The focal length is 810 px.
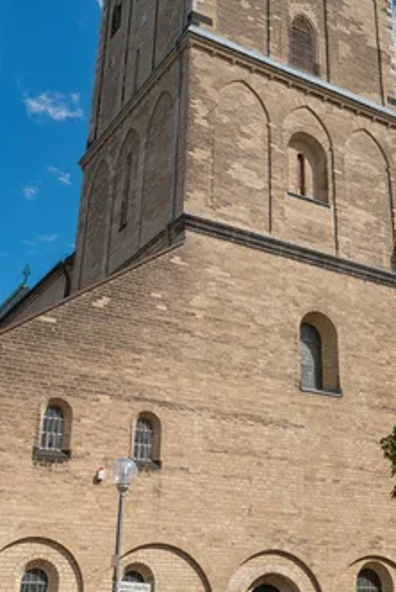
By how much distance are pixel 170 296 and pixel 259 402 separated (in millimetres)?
3109

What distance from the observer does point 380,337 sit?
825 inches

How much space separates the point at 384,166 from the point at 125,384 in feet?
37.1

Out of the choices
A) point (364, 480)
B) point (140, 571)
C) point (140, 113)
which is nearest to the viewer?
point (140, 571)

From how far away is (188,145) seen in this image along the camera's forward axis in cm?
2025

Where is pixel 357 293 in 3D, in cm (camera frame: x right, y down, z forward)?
(419, -7, 2116)

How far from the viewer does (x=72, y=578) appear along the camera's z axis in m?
15.4

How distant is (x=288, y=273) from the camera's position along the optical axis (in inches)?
797

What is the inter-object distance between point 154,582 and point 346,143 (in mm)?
13330

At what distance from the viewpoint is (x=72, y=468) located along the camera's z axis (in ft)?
52.2

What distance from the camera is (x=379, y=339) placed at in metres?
20.9

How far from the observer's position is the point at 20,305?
3191cm

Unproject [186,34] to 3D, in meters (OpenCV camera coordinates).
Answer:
(-0.32, -7.04, 21.55)

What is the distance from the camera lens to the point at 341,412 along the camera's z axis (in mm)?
19491

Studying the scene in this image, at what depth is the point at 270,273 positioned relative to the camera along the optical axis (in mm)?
19954

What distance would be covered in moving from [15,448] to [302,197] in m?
10.4

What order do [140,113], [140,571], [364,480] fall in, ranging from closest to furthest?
[140,571]
[364,480]
[140,113]

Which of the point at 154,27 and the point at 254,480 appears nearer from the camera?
the point at 254,480

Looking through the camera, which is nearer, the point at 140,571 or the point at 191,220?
the point at 140,571

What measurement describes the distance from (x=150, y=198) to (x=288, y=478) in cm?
817

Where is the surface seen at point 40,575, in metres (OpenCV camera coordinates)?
(-2.83, 5.02, 15.34)

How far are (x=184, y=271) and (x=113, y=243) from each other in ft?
17.8
